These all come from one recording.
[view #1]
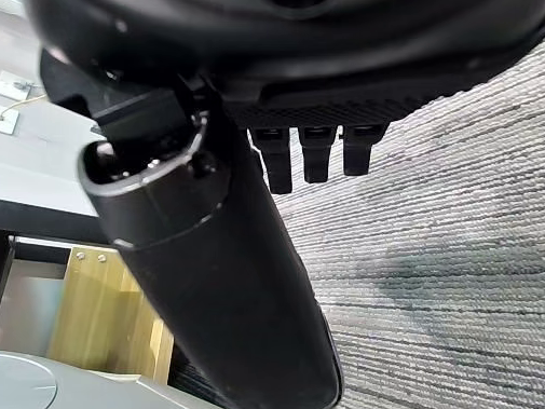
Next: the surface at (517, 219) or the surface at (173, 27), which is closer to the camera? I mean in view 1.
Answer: surface at (173, 27)
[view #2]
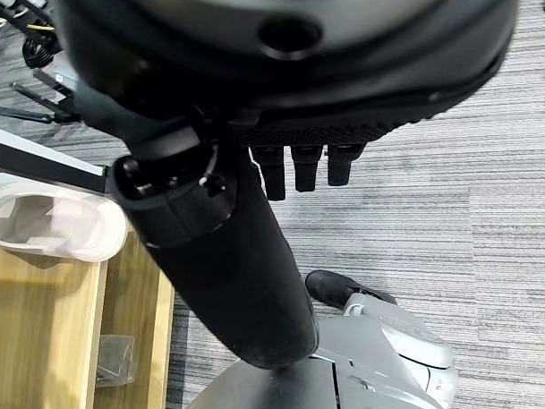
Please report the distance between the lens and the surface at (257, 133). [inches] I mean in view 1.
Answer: 4.2
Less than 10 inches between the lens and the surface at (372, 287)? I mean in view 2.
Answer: No
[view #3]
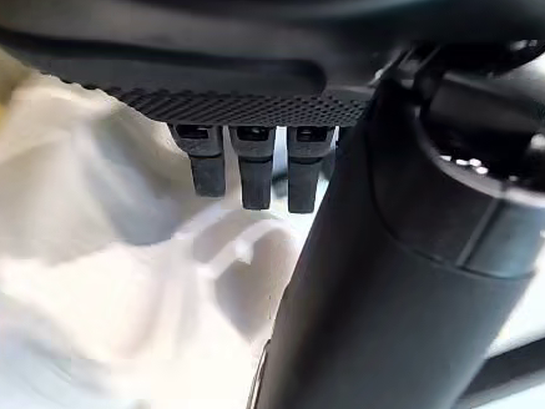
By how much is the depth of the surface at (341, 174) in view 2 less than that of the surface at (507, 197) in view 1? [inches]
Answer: 1.5
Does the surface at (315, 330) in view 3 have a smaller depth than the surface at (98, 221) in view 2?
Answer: Yes
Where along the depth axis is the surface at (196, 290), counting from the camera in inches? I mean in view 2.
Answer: 3.0
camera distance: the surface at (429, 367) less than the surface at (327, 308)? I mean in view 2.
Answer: Yes
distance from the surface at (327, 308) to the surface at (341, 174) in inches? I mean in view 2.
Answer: 19.2
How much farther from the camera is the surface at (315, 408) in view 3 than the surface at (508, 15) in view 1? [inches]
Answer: 1.2
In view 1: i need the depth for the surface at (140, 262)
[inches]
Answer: 2.5
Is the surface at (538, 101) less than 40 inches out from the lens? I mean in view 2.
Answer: Yes
